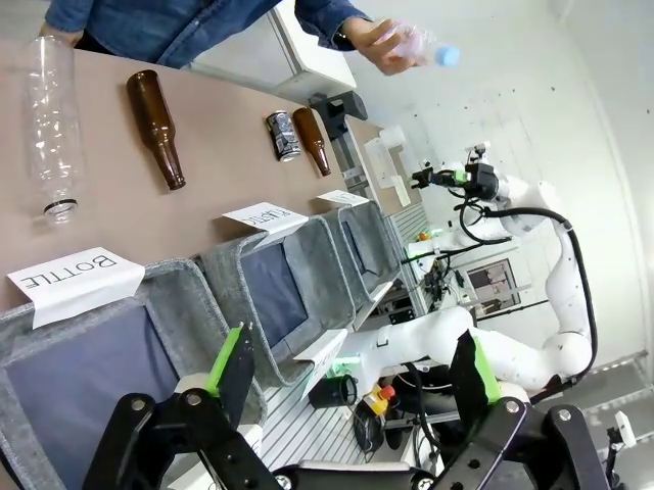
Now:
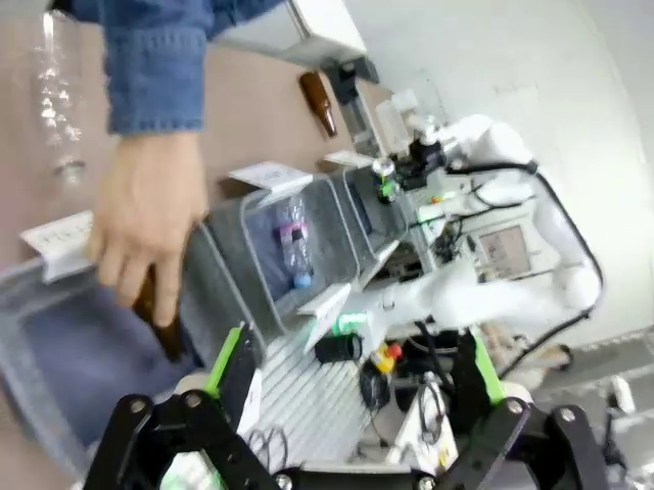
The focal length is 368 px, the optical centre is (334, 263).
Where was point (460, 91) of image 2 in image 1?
[447, 126]
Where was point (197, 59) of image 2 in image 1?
moved
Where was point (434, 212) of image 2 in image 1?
[423, 249]
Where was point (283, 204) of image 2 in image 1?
[278, 246]
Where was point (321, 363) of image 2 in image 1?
[315, 408]
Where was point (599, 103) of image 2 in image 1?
[585, 134]
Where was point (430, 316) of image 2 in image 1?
[424, 357]
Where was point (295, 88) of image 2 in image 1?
[288, 124]
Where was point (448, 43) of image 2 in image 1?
[435, 78]
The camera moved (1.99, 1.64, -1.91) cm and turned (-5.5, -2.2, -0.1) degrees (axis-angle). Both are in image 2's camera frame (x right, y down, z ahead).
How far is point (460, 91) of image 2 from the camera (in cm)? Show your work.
Same point in image 1: (447, 126)
Lens distortion: too large to triangulate
Estimated depth ≈ 362.2 cm
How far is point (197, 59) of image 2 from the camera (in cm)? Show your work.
Same point in image 1: it moved, so can't triangulate
Estimated depth ≈ 26.2 cm
